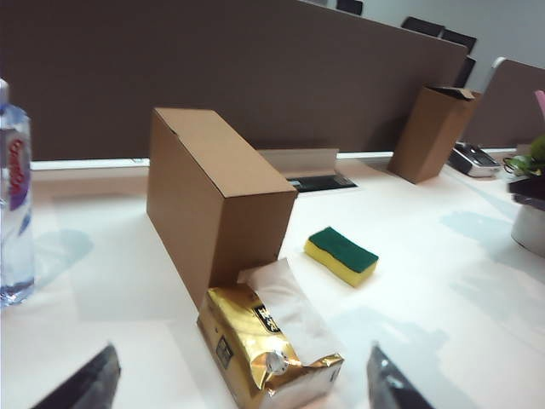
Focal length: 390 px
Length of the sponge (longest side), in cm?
Approximately 11.2 centimetres.
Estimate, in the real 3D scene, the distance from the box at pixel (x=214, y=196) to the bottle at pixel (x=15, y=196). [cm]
Approximately 17.8 centimetres.
